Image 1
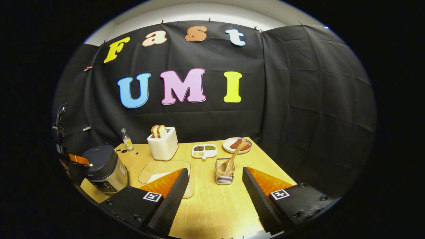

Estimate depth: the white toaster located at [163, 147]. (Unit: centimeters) 54.6 cm.
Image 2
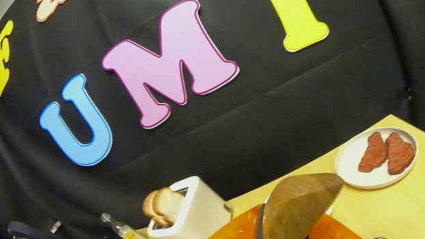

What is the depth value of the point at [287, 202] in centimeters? 7.8 cm.
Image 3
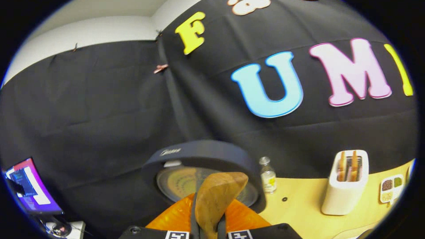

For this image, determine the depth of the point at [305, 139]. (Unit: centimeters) 57.5 cm.
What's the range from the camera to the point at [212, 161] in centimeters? 18.6 cm.
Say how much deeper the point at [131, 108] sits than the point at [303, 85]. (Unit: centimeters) 48.3 cm.
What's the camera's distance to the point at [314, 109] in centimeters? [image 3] 51.7 cm.
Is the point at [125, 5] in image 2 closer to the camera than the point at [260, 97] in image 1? Yes.
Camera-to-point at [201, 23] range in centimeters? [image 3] 67.2 cm.
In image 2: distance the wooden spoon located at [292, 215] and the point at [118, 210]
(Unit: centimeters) 90.5 cm.
